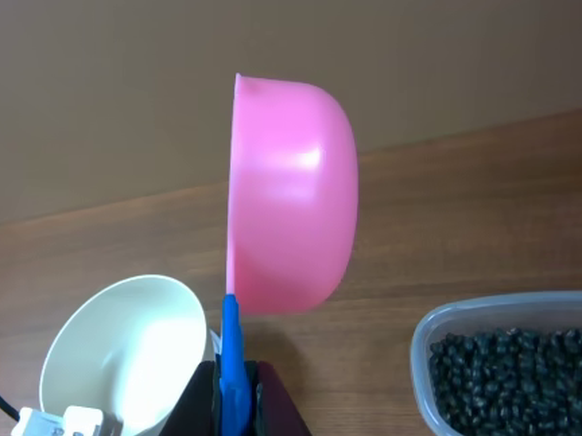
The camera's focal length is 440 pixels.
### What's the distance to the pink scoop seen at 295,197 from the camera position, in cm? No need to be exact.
11 cm

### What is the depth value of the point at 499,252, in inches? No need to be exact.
19 in

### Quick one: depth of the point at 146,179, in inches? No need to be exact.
26 in

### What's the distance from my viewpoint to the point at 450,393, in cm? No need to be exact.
35 cm

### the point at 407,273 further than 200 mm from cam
Yes

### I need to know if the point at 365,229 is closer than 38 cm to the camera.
No

